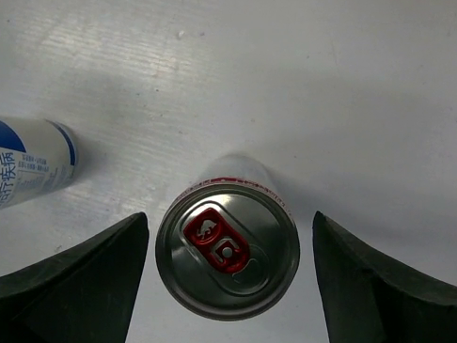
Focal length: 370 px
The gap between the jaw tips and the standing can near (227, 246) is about 1.9 cm.
